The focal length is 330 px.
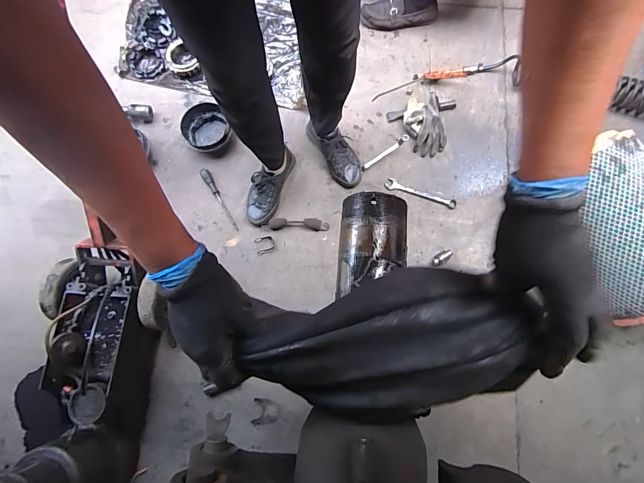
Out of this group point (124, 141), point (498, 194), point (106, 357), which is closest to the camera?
point (124, 141)

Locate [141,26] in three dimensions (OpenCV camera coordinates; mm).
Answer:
(-633, -756, 1172)

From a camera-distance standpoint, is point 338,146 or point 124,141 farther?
point 338,146

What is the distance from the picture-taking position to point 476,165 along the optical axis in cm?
106.2

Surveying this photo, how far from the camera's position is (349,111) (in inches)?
44.50

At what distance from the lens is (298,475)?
37.5 centimetres

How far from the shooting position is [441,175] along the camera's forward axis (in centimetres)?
106.9

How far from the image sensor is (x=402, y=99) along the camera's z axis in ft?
3.706

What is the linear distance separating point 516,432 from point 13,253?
1.569 m

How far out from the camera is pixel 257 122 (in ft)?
2.446

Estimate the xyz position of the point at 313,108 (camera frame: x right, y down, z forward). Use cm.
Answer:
(-2.5, -37.3, 93.7)

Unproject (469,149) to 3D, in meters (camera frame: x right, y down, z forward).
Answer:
(0.479, -0.297, 1.080)

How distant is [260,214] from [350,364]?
0.759 metres

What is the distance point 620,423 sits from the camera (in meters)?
0.877

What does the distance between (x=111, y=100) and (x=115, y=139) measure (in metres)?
0.035

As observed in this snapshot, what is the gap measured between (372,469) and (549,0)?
405 mm

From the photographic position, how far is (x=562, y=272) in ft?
0.889

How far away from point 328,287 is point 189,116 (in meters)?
0.713

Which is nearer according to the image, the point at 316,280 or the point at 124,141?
the point at 124,141

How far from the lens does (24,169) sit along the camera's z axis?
1097mm

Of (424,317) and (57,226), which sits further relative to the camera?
(57,226)

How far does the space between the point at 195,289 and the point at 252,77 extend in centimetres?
47.9

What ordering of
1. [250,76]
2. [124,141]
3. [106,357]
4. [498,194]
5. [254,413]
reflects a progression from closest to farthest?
[124,141] → [250,76] → [106,357] → [254,413] → [498,194]
